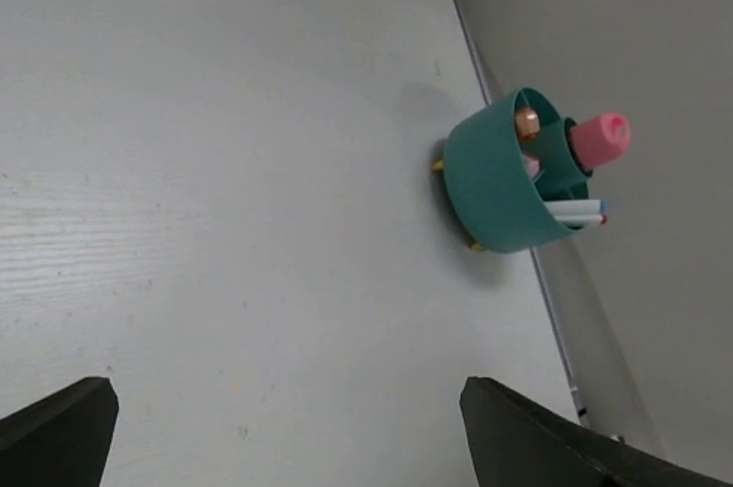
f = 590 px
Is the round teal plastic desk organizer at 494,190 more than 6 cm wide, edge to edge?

Yes

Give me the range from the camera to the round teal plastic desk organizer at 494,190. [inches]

21 in

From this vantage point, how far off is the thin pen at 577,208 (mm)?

554 mm

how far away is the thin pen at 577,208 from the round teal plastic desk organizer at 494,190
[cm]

9 cm

